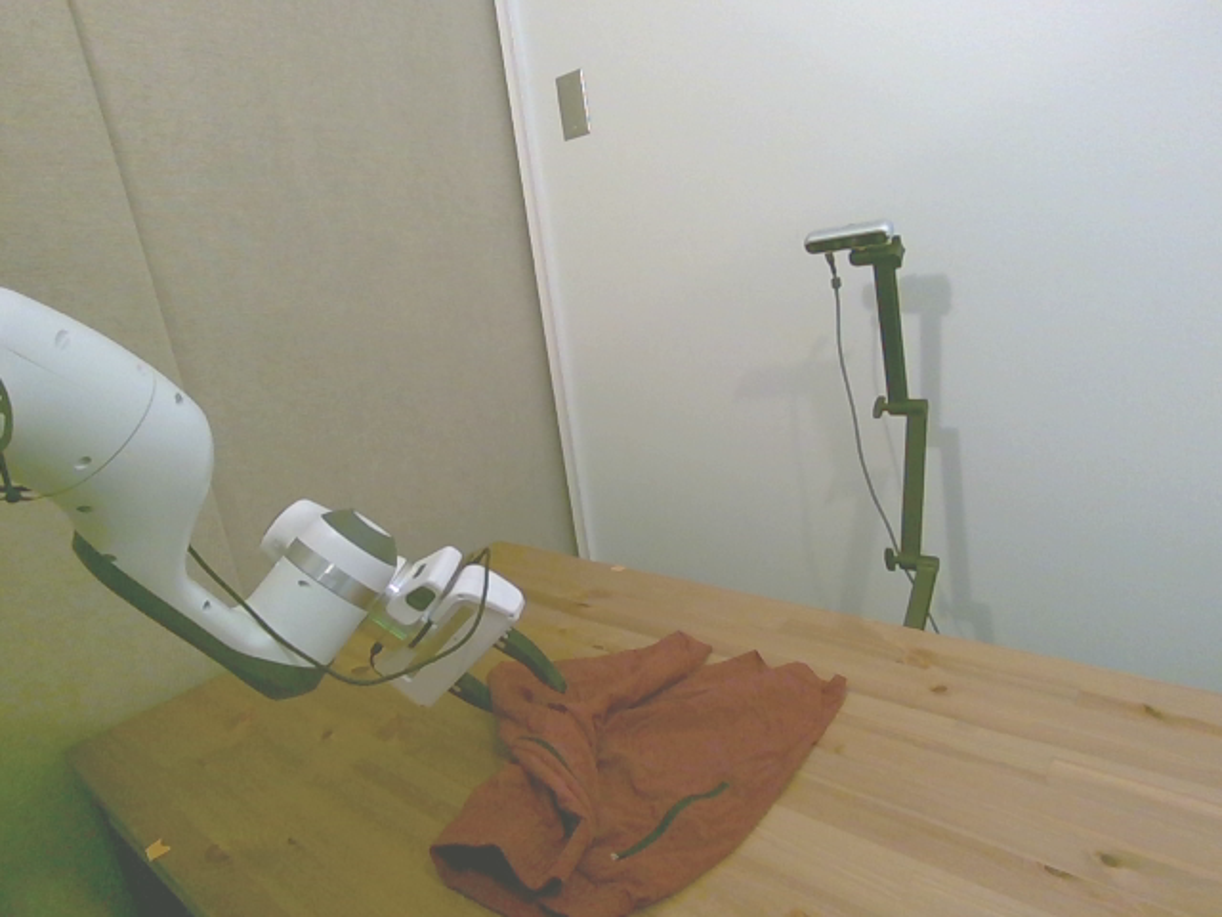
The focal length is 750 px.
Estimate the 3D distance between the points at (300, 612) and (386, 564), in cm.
8.4
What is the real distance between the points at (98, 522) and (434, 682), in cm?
41.8
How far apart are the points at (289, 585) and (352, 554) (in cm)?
6.0
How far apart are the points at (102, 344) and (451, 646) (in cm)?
45.6
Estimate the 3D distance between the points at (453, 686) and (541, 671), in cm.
11.1
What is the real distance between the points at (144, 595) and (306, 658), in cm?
15.5
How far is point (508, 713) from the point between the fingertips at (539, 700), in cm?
4.1
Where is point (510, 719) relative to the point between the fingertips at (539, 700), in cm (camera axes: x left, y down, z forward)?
3.4, 2.4, 0.7
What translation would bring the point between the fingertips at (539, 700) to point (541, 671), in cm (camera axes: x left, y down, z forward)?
-0.6, -4.3, -3.6
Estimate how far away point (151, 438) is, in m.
0.501
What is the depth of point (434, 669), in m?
0.831
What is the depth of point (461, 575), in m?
0.778
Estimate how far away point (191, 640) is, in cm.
60.1
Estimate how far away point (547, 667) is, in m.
0.821
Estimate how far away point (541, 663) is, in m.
0.817
